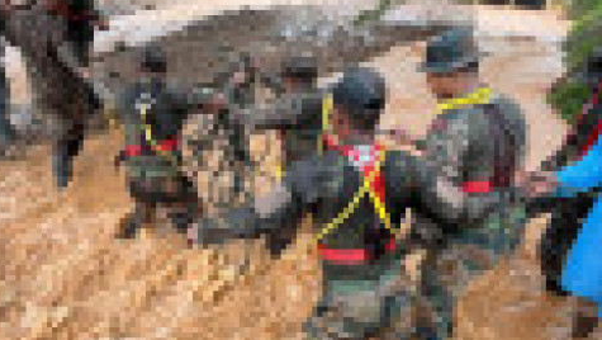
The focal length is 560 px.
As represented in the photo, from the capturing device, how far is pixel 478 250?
103 inches

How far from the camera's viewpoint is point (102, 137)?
241 inches

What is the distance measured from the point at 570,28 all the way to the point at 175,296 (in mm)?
14283

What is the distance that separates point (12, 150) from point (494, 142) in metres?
5.06

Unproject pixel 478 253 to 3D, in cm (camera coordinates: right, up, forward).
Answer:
(83, -39, 263)

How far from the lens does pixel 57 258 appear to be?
13.0 ft

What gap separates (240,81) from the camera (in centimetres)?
509

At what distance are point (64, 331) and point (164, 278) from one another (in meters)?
0.75

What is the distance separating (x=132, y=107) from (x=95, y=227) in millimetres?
1187

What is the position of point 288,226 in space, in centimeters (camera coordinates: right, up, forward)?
(-5, -22, 220)

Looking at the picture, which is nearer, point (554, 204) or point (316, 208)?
point (316, 208)

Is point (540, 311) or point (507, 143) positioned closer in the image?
point (507, 143)

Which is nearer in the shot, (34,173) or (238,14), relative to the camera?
(34,173)

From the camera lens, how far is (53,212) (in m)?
4.64

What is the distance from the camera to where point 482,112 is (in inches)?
92.9

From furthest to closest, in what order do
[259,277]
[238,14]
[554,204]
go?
[238,14] → [259,277] → [554,204]

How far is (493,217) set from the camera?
2.51m

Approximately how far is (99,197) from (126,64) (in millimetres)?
3382

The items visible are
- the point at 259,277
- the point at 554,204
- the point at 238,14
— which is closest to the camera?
the point at 554,204

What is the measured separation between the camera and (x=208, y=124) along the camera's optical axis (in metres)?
4.61

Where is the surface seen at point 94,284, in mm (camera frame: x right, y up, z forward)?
(-1372, -764, 3697)

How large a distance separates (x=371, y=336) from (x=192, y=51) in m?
8.56

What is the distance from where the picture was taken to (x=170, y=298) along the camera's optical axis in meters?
3.57
